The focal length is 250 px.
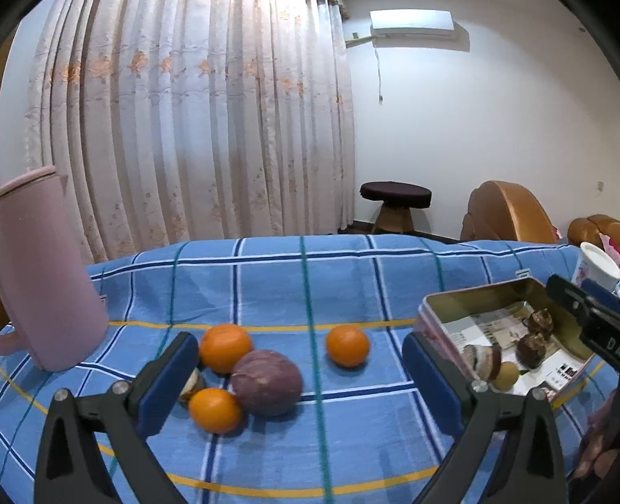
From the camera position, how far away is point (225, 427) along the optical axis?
12.9cm

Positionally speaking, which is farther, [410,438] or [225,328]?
[225,328]

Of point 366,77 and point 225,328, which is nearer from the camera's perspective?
point 225,328

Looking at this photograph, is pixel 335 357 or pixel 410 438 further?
pixel 335 357

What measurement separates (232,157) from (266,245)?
3.391ft

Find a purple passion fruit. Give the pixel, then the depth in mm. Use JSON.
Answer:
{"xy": [266, 381], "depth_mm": 137}

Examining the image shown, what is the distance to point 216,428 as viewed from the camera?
0.416 feet

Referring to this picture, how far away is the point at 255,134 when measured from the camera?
1.158 metres

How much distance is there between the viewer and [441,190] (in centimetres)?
216.1

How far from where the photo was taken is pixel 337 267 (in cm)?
26.9

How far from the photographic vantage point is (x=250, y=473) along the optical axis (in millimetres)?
108

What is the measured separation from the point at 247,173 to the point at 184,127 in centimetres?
41.6

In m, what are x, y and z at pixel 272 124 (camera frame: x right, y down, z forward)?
(-0.206, -0.735, 1.278)

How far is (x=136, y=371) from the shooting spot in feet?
0.573

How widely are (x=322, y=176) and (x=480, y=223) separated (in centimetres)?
128.6

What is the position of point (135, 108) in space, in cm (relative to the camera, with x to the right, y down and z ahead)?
(-62.9, -54.1, 62.0)

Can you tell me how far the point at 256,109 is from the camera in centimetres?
110.4

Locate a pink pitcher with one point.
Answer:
(36, 270)

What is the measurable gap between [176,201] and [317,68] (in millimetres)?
1560
